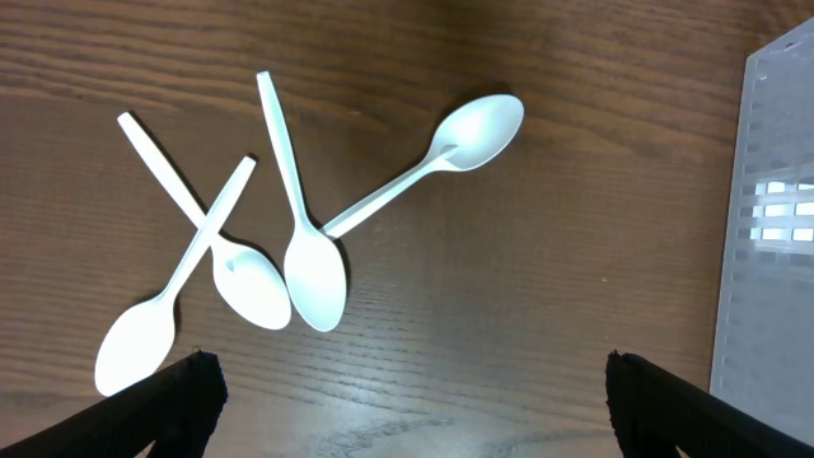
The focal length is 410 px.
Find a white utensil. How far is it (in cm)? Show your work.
Location: (136, 342)
Edges: (103, 394), (252, 170)
Span in pixels = √((252 - 103)² + (394 - 170)²) = 269 px
True span ≈ 16.9 cm
Depth = focal length · true span / span in pixels = 410 · 16.9 / 269 = 25.8 cm
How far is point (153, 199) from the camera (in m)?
0.263
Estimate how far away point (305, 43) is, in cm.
26.4
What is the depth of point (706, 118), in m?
0.269
